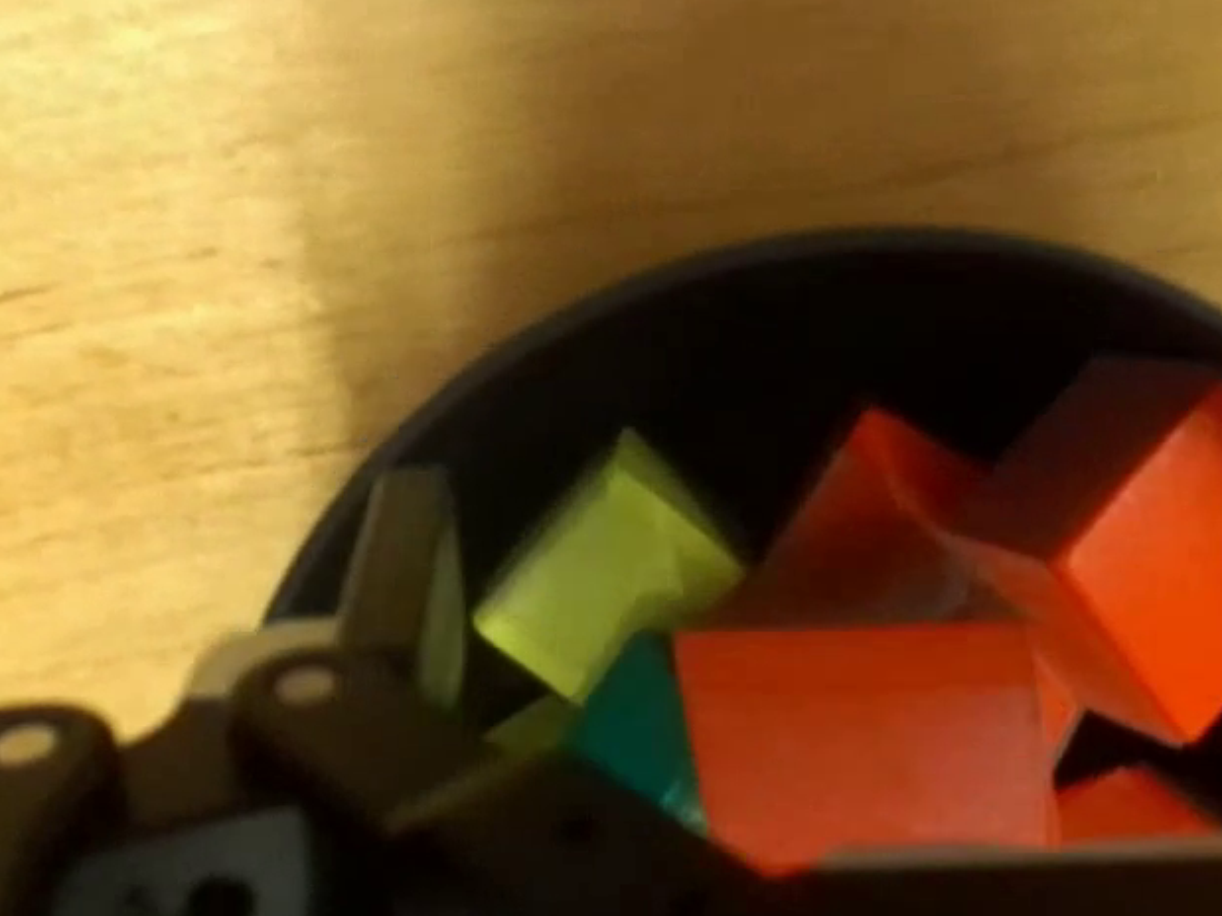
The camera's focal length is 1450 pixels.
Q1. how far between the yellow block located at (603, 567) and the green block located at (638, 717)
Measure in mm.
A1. Looks like 24 millimetres.

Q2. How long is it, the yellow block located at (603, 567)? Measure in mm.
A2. My estimate is 36 millimetres.

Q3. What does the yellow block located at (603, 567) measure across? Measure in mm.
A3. Looks like 23 millimetres.

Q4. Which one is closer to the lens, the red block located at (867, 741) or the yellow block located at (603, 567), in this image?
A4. The red block is closer.

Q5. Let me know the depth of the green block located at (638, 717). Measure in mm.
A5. Estimated at 205 millimetres.

